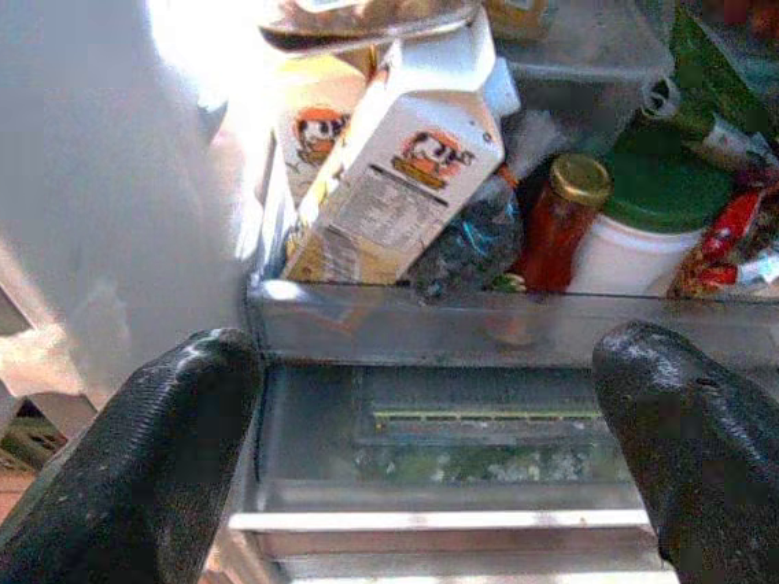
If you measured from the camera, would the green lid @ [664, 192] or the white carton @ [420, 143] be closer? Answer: white carton
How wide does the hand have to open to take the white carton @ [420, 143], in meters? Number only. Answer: 0.078
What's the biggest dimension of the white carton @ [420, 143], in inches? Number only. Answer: 6.7
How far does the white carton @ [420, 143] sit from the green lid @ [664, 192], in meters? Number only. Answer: 0.170
